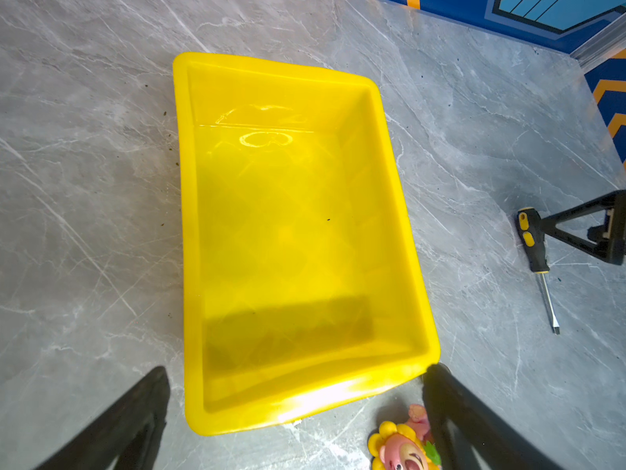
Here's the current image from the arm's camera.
Give me the depth of the spot at pixel (134,56). Give it in centimetres.
25.2cm
Give me the depth of the spot at pixel (42,439). Give it in centimetres.
16.7cm
Give me the depth of the spot at pixel (488,163). Give it in centimetres.
40.5cm
